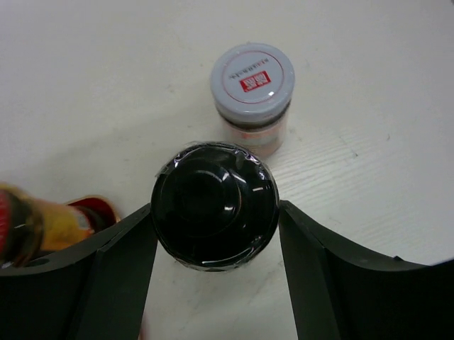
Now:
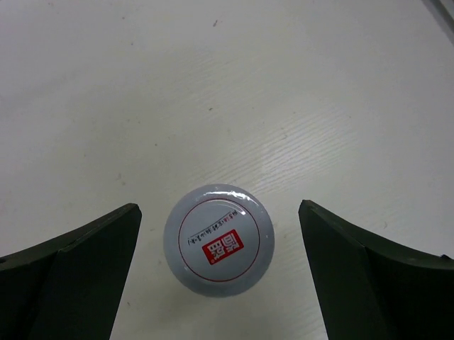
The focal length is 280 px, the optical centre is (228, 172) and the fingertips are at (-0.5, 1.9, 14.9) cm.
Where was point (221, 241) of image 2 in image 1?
[254, 77]
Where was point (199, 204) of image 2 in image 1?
[240, 54]
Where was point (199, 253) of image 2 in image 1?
[237, 84]
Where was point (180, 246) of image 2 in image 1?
[223, 79]
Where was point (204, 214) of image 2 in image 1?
[243, 60]
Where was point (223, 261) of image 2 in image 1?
[254, 90]
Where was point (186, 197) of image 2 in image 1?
[231, 50]
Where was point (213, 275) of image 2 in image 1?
[245, 98]
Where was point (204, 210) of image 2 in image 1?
[243, 58]
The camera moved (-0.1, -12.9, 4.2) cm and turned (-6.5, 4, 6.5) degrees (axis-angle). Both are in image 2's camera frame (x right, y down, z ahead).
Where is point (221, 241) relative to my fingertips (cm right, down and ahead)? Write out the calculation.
Same point in image 1: (254, 77)
Lens distortion: small
With the camera's turn undone = (254, 77) rotated by (6.5, -4, -6.5) degrees = (222, 39)
Parallax in y = 39 - 241 = -202 px
Pixels from centre = 39 - 172 = -133 px
Depth = (focal length · move down - pixels from centre · move ahead) / parallax = (280 · (-12.9) - (-133) · 4.2) / (-202) = (-3612 - (-558.6)) / (-202) = -3053.4 / (-202) = 15.1 cm
Right of the camera = (x - centre x) · depth / focal length = (221 - 228) · 15.1 / 280 = -0.4 cm
Down from the camera = (y - centre y) · depth / focal length = (241 - 172) · 15.1 / 280 = 3.7 cm
Offset = (right, down, depth) - fingertips = (-0.4, 3.7, 15.1) - (-0.5, 1.9, 14.9) = (0.1, 1.8, 0.2) cm
Between the fingers? maybe
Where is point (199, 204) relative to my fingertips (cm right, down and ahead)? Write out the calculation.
Same point in image 1: (240, 54)
Lens distortion: small
With the camera's turn undone = (240, 54) rotated by (6.5, -4, -6.5) degrees = (204, 15)
Parallax in y = 15 - 204 = -189 px
Pixels from centre = 15 - 172 = -157 px
Depth = (focal length · move down - pixels from centre · move ahead) / parallax = (280 · (-12.9) - (-157) · 4.2) / (-189) = (-3612 - (-659.4)) / (-189) = -2952.6 / (-189) = 15.6 cm
Right of the camera = (x - centre x) · depth / focal length = (199 - 228) · 15.6 / 280 = -1.6 cm
Down from the camera = (y - centre y) · depth / focal length = (204 - 172) · 15.6 / 280 = 1.8 cm
Offset = (right, down, depth) - fingertips = (-1.6, 1.8, 15.6) - (-0.5, 1.9, 14.9) = (-1.1, -0.1, 0.7) cm
Between the fingers? maybe
